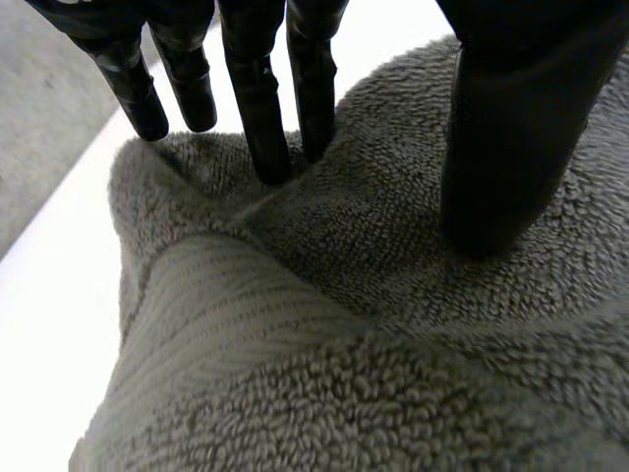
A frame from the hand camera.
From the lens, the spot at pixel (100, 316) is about 0.308 m away.
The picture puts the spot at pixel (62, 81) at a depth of 0.669 m.
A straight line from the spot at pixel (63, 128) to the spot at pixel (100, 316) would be 0.501 m long.
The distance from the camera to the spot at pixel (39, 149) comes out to 0.616 m.
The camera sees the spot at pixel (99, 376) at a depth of 0.262 m.
